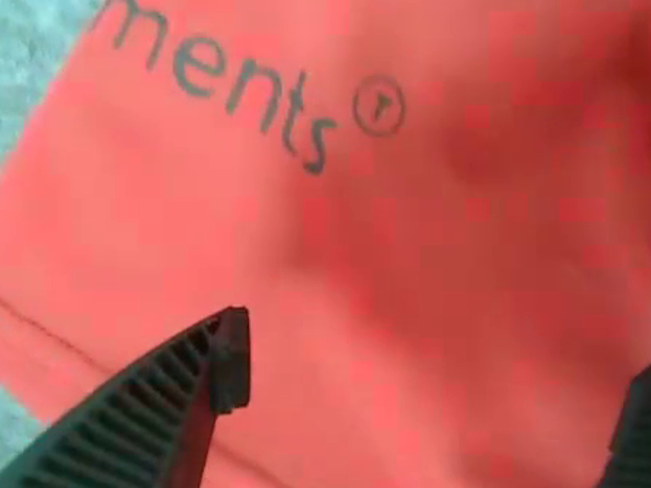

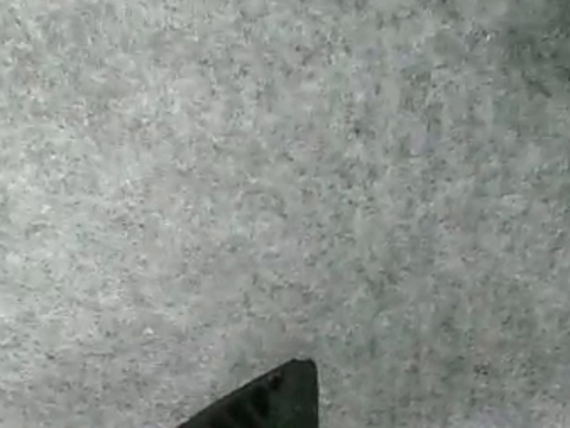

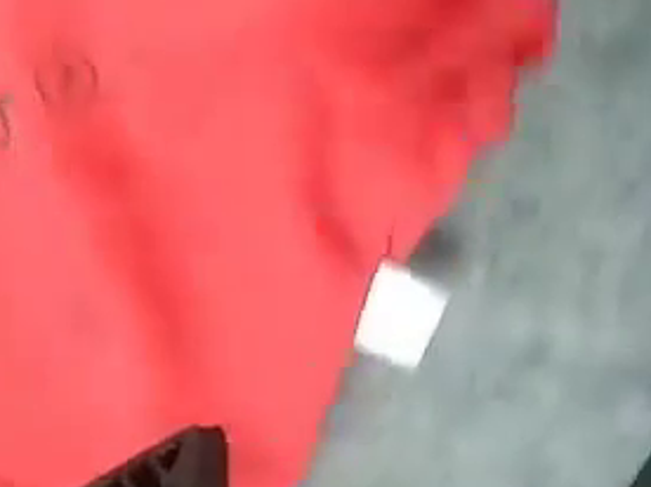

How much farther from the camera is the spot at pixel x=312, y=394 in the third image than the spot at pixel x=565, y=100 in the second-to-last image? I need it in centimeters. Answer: 3.5 centimeters
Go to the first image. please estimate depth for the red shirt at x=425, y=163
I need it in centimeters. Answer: 15.0 centimeters
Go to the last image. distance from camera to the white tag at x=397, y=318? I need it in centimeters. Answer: 22.3 centimeters
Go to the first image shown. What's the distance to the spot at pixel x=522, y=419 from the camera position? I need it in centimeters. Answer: 14.4 centimeters
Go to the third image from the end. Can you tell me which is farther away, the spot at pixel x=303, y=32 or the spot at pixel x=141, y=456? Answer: The spot at pixel x=303, y=32
